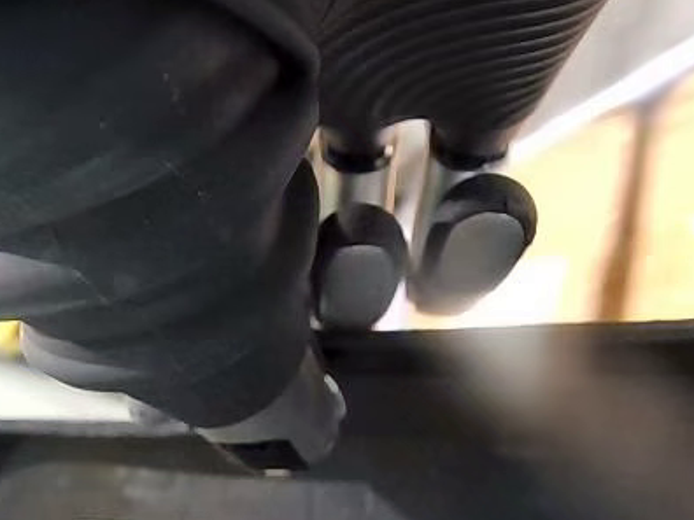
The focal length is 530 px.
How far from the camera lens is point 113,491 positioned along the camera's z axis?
5.71 inches

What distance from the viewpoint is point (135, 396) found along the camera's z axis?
0.069m

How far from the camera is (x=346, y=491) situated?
0.125 meters

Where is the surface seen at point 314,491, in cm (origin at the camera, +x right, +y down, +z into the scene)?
(-0.8, 5.8, 12.7)

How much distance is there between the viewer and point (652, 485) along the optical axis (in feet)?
0.388

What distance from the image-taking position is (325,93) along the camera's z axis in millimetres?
85

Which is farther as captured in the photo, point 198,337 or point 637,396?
point 637,396

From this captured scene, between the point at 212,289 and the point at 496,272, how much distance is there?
0.073 meters

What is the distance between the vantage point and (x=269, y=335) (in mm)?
73

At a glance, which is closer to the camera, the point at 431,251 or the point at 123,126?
the point at 123,126

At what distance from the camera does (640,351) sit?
12.1 centimetres

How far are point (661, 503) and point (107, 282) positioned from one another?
0.121 metres

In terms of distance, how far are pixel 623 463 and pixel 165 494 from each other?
0.114 m

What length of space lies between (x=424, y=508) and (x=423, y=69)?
9.4cm

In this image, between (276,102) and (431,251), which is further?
(431,251)

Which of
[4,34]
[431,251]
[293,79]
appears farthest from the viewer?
[431,251]

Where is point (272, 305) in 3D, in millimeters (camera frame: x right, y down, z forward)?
(-10, 6, 72)

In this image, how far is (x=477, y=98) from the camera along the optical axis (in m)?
0.090

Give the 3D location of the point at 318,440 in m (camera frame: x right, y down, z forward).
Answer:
(-0.005, 0.034, 0.097)

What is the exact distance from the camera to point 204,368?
67 millimetres

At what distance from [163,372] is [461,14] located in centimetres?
5.6

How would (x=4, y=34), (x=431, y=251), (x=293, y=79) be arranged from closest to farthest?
(x=4, y=34) < (x=293, y=79) < (x=431, y=251)
